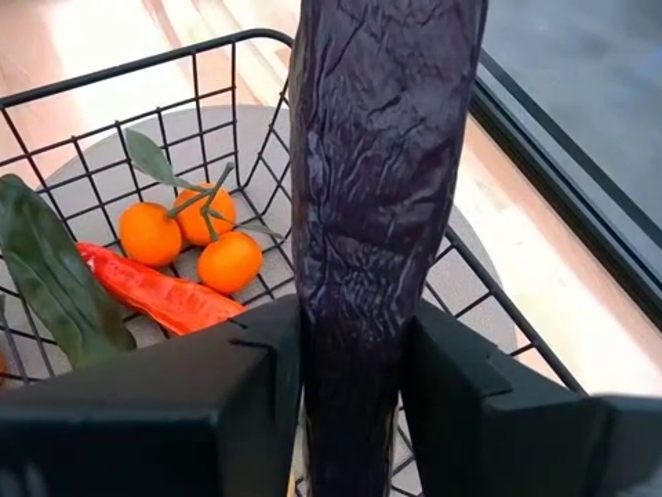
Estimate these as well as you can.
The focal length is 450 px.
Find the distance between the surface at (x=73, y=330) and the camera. 22.5 centimeters.
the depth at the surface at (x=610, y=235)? 39.4 centimeters.
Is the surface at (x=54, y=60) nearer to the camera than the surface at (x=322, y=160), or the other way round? The surface at (x=322, y=160).
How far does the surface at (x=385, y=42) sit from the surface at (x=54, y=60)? 40.7 centimeters.
